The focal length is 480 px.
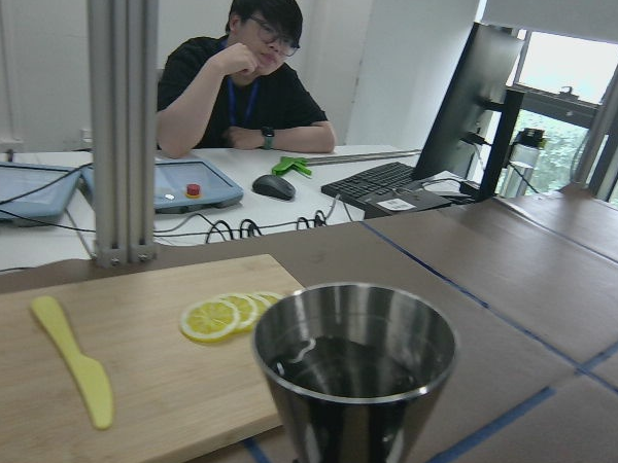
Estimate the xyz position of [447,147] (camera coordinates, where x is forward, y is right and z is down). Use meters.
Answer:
(1.035, 0.300, -0.182)

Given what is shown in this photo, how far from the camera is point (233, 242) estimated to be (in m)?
0.680

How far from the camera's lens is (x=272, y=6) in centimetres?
129.0

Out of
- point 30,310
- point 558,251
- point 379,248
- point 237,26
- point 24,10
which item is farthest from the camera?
point 24,10

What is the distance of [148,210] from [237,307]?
165mm

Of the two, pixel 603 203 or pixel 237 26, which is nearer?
pixel 603 203

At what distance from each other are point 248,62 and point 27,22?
133.5 centimetres

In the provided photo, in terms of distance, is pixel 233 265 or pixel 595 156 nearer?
pixel 233 265

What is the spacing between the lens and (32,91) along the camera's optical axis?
6.979 feet

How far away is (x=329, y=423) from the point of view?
0.098 meters

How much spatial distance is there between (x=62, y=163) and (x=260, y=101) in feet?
2.068

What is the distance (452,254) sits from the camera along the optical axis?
782 millimetres

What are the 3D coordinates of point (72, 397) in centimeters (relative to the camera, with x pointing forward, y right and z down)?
(37.1, -18.3, 12.9)

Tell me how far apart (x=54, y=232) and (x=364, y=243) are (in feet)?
1.729

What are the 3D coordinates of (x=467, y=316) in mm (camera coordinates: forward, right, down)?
(617, 204, 110)

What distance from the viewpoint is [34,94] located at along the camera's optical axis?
2.139 metres

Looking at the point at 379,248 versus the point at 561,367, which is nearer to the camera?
the point at 561,367

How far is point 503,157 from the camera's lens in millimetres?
1137

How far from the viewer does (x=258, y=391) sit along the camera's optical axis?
0.413m

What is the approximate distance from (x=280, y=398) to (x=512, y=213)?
102.1 centimetres

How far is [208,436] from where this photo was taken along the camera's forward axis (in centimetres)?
36.4

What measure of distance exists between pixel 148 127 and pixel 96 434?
1.024 feet

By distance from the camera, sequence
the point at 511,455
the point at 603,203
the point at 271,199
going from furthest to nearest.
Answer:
the point at 603,203 > the point at 271,199 > the point at 511,455
